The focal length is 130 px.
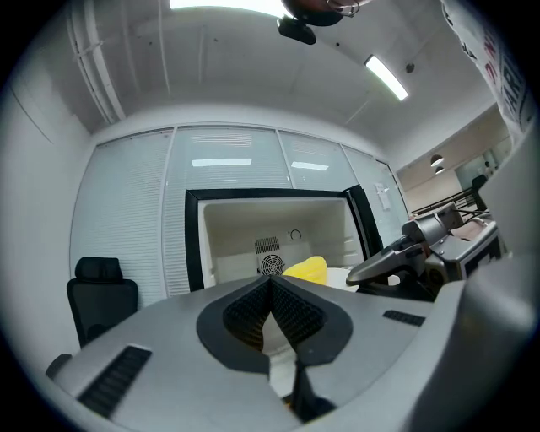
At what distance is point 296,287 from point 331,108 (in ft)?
9.643

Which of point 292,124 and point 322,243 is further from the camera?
point 292,124

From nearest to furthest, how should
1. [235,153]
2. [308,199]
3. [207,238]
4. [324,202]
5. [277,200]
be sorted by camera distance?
1. [207,238]
2. [277,200]
3. [308,199]
4. [324,202]
5. [235,153]

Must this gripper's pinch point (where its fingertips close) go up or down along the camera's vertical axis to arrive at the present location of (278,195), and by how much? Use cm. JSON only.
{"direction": "up", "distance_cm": 9.1}

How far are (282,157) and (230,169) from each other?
1.748 ft

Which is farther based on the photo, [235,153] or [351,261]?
[235,153]

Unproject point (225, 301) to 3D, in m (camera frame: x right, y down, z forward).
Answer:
(-0.026, 0.051, 0.064)

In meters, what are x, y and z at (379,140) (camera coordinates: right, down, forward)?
(3.043, -2.064, 2.574)

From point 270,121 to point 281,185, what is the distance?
92.2 cm

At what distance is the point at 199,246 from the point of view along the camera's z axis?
0.167 metres

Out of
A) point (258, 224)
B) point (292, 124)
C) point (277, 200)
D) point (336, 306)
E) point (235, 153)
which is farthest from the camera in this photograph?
point (292, 124)

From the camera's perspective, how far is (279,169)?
1.144 meters

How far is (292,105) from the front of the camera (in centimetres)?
168.3

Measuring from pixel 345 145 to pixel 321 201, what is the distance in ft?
6.980

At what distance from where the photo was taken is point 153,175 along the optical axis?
2.534 ft

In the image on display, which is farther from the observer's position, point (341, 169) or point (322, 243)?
point (341, 169)

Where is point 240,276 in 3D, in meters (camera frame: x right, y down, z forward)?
(-0.086, 0.186, 0.356)

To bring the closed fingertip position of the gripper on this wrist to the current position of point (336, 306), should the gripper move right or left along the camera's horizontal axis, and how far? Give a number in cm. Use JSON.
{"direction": "right", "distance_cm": 2.9}

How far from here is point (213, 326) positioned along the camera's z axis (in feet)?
0.139

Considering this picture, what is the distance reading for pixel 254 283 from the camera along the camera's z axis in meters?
0.092

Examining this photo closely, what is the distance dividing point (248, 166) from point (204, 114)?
89.2 centimetres

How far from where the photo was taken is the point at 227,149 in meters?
1.049

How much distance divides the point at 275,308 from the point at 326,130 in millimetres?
2372

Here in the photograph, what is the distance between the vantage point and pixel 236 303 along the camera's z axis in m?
0.067

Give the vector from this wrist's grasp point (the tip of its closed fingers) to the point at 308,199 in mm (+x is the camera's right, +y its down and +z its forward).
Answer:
(77, -87, 162)

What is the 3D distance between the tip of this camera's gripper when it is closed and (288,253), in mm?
342

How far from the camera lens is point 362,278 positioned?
0.131m
